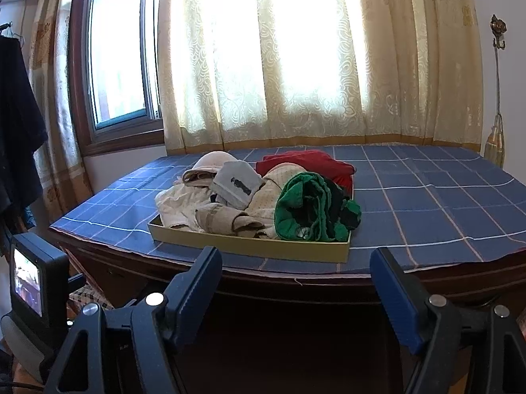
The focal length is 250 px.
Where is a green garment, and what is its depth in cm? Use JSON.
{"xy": [313, 209], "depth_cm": 29.1}
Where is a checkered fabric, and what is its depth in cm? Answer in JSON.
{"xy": [434, 204], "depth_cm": 37.6}
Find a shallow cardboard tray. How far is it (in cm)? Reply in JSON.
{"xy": [280, 249], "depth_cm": 28.4}
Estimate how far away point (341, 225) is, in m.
0.28
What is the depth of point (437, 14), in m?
0.50
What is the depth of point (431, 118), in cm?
66.6
